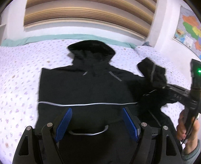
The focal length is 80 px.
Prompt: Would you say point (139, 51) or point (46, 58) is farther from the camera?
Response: Point (139, 51)

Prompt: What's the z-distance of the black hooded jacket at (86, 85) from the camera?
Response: 27.2 cm

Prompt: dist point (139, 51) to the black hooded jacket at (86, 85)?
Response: 74.2 cm

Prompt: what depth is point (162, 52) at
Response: 77.4 cm

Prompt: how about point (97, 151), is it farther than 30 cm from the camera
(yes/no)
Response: No

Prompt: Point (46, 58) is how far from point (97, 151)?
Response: 48.8 cm

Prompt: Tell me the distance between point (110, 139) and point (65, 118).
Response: 15.2 cm

